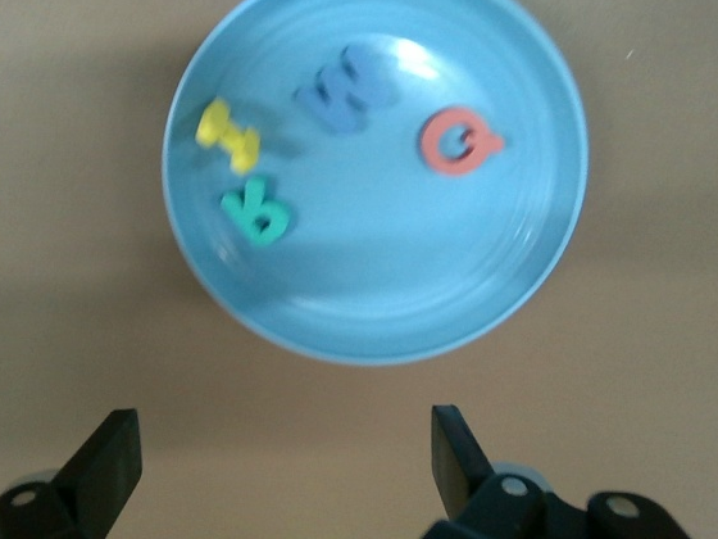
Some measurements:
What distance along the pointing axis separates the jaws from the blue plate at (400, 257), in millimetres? 107 mm
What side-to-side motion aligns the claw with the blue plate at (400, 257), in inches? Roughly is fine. 2 in right
